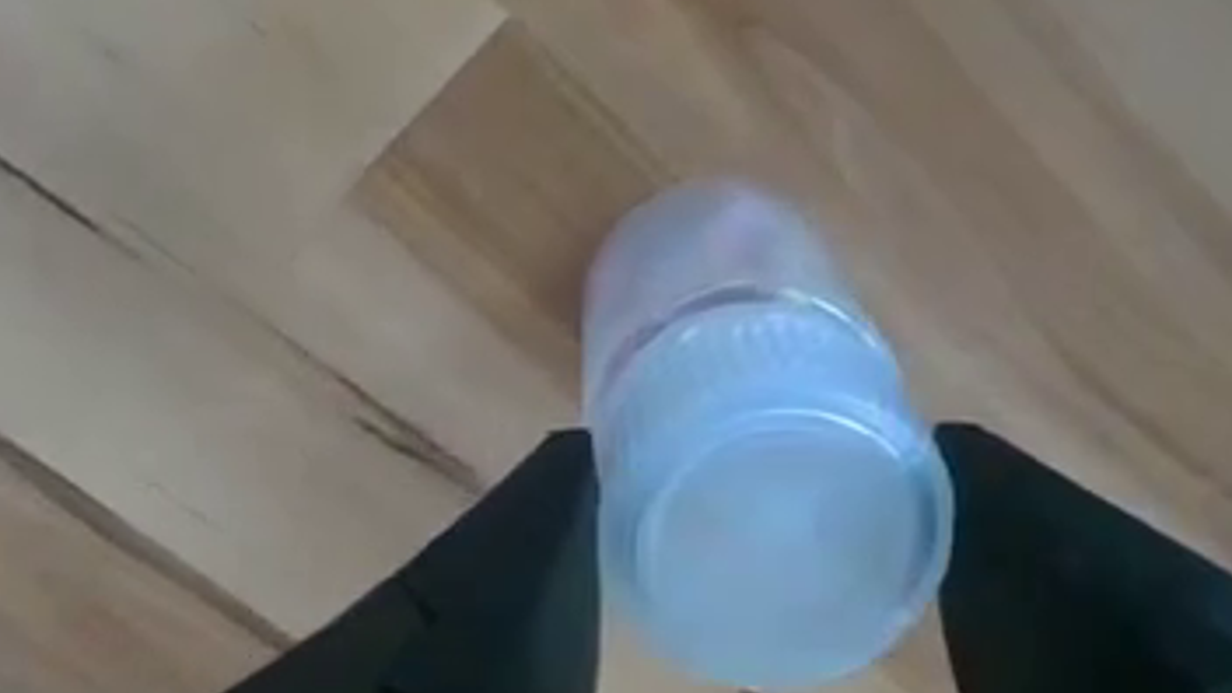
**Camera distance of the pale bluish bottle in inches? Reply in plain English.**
Relative to the camera, the pale bluish bottle sits at a depth of 3.6 inches.

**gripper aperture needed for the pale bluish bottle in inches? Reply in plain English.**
A gripper closing on the pale bluish bottle needs an opening of about 1.0 inches.

